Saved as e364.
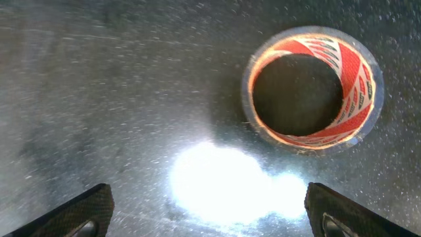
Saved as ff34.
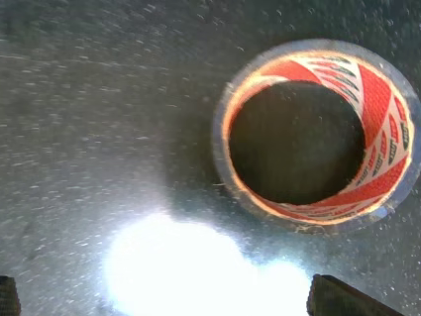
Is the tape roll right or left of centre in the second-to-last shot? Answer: right
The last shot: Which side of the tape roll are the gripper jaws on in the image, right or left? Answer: left
